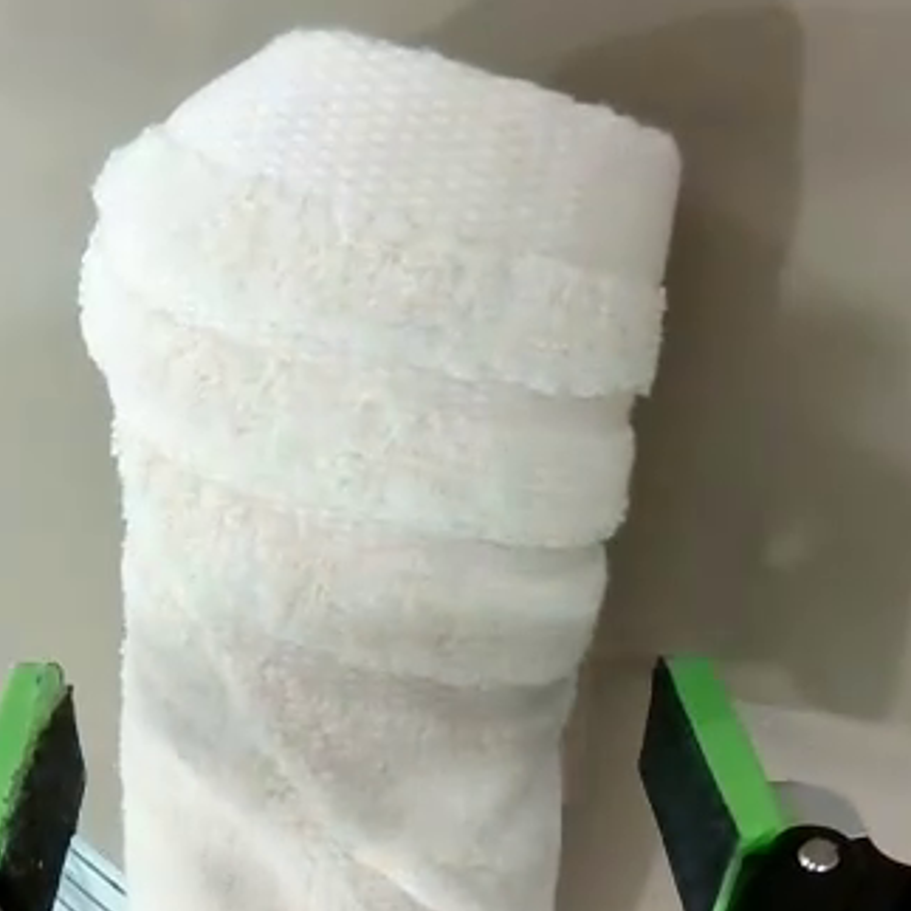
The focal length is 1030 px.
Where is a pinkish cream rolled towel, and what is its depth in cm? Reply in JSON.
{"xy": [382, 486], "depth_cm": 11.5}
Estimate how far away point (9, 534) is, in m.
0.276
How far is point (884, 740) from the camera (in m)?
0.140
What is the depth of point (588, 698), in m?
0.172
